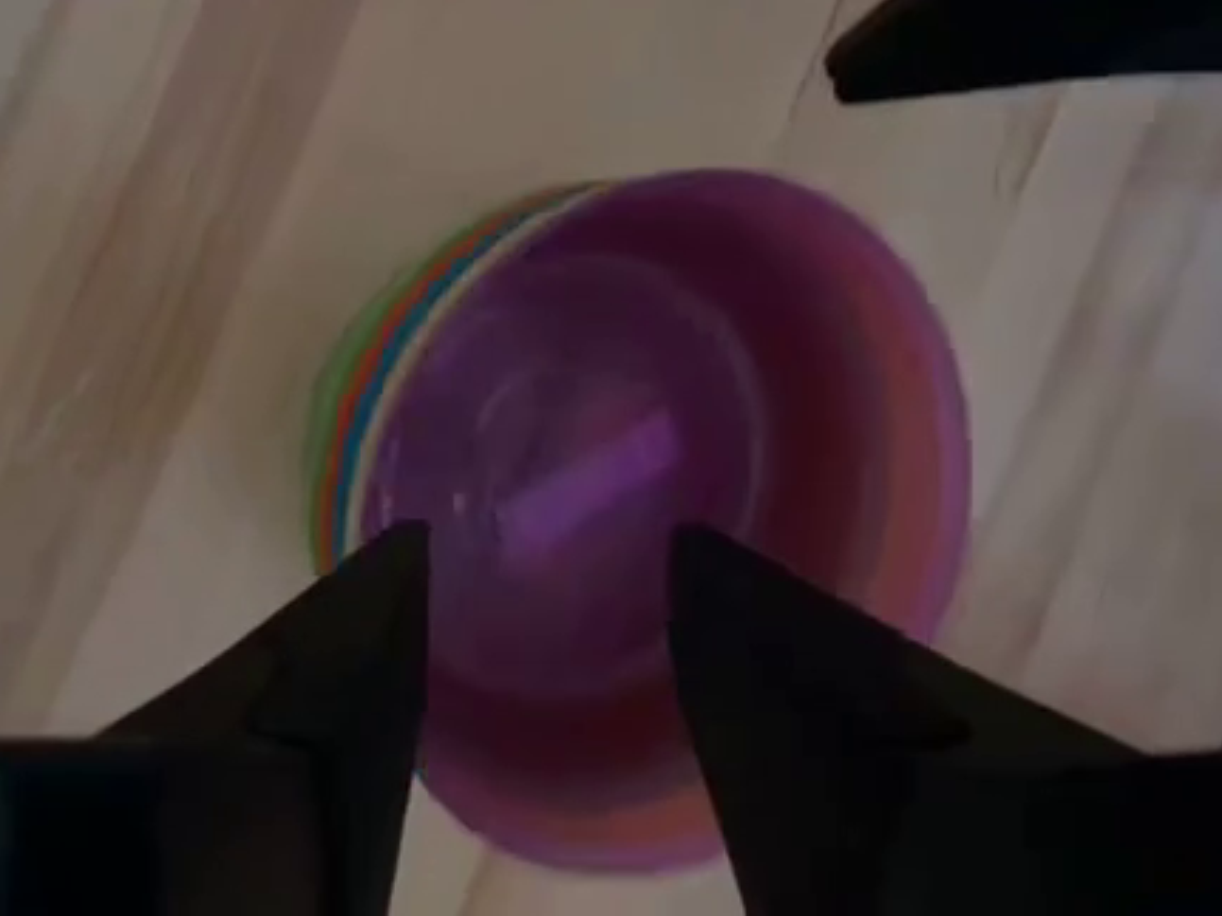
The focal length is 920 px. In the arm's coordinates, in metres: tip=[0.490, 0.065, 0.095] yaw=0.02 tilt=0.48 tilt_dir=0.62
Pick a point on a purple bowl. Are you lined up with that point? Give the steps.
Purple bowl: pixel (704, 406)
Spot straight below the gripper: (346, 467)
Offset right in the image: about 0.066 m
Offset up in the image: about 0.013 m
Image right, in the arm's axes = (cos(yaw), sin(yaw)) = (cos(0.02), sin(0.02)) = (1.000, 0.020)
Image up, in the arm's axes = (-sin(yaw), cos(yaw)) = (-0.020, 1.000)
Move = offset right * image right + offset up * image up = 0.066 * (1.000, 0.020) + 0.013 * (-0.020, 1.000) = (0.066, 0.014) m
Goal = tip + move = (0.490, 0.065) + (0.066, 0.014) = (0.556, 0.079) m
Distance to move = sqrt(0.066^2 + 0.014^2) = 0.067 m
Lined up (within 0.02 m)? 0.067 >= 0.02, so no
